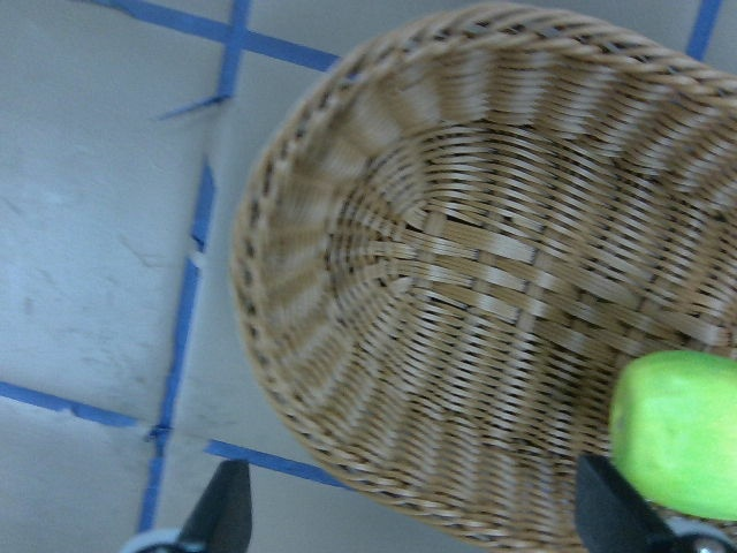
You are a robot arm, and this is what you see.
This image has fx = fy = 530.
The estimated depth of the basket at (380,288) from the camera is 300 mm.
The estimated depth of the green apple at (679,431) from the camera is 247 mm.
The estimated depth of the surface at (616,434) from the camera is 272 mm.
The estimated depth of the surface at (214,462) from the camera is 333 mm.
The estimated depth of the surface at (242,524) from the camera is 136 mm.
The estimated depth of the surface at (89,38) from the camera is 286 mm.
